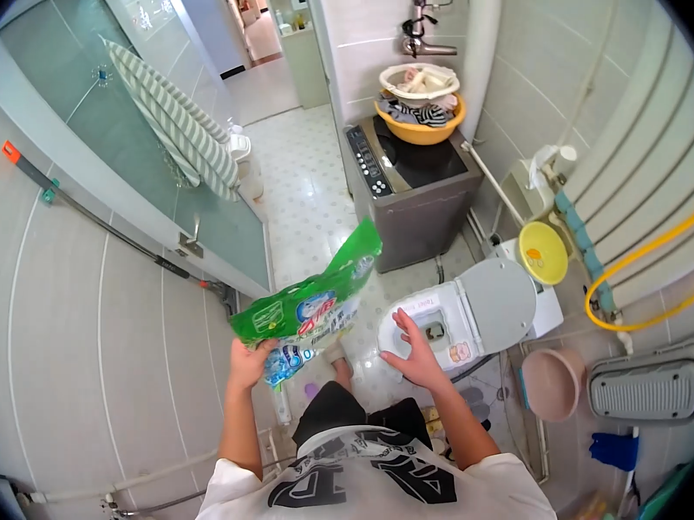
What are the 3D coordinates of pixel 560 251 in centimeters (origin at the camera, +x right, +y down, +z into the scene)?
(81.2, -2.6, 77.7)

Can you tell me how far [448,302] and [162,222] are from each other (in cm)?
118.2

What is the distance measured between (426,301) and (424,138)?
69.5cm

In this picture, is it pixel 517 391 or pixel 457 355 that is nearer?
pixel 457 355

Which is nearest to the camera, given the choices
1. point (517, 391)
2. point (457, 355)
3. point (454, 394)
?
point (454, 394)

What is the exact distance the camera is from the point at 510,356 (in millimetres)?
1353

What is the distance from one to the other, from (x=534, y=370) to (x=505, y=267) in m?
0.56

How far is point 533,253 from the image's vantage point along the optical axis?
83.2 cm

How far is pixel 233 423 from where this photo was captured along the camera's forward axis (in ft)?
1.25

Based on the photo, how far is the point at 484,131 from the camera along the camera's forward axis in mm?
1062

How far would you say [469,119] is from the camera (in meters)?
0.92

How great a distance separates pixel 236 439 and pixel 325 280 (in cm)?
34.1

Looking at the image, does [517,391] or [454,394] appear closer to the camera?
[454,394]

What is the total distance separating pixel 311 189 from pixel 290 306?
172.1 cm

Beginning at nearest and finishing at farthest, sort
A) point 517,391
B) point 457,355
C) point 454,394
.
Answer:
point 454,394 < point 457,355 < point 517,391

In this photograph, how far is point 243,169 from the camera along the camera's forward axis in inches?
68.71

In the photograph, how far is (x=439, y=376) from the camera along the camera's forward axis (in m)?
0.43

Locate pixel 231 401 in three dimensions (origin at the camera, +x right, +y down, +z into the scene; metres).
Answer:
(-0.198, 0.250, 0.390)

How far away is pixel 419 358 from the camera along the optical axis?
0.46 meters

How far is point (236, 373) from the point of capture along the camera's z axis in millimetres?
395

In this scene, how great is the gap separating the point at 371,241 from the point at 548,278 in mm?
832

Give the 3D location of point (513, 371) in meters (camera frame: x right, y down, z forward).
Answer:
(1.047, 0.698, 1.335)
